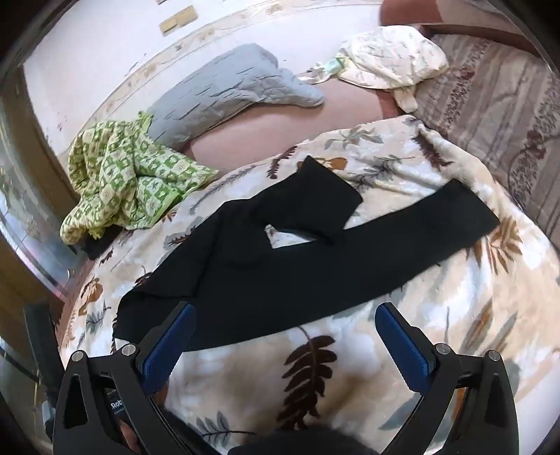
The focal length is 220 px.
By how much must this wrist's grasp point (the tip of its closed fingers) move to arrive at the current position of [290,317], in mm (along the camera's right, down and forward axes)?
(5, 46, 93)

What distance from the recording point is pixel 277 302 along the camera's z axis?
0.781 feet

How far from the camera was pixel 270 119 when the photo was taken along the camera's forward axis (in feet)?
1.839

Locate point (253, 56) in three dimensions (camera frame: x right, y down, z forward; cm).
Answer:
(-9.4, -55.3, 46.5)

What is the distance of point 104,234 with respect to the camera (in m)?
0.574

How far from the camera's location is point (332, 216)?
28.7 cm

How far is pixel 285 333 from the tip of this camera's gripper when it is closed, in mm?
105

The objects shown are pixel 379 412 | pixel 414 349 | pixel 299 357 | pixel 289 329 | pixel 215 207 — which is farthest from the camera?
pixel 215 207

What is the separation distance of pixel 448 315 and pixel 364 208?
0.200 m

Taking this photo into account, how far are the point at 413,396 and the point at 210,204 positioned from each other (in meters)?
0.514

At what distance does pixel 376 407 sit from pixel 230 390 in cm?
15.1

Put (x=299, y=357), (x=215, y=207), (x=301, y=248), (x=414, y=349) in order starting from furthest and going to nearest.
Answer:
(x=215, y=207)
(x=301, y=248)
(x=299, y=357)
(x=414, y=349)

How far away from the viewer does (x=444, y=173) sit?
0.847 feet

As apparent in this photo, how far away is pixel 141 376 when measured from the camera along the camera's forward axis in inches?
2.11

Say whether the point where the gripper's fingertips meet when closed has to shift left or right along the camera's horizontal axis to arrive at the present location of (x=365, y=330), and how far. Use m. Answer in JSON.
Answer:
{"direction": "right", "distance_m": 0.077}

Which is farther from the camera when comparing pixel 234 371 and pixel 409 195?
pixel 409 195

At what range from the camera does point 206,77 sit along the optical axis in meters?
0.504

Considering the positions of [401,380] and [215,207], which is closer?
[401,380]

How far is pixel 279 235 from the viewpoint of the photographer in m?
0.327

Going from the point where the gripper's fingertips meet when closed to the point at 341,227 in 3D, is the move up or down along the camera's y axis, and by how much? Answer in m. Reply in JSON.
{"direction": "up", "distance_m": 0.054}

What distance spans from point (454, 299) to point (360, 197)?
21.0 cm

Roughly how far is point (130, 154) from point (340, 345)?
27.86 inches

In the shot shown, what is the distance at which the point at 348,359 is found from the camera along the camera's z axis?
17.6 cm

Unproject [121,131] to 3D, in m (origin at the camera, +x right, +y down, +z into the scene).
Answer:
(-0.515, -0.346, 0.467)

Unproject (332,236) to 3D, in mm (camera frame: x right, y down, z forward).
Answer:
(59, -5, 269)

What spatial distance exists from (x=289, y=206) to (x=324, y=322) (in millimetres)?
175

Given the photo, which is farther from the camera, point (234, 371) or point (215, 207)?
point (215, 207)
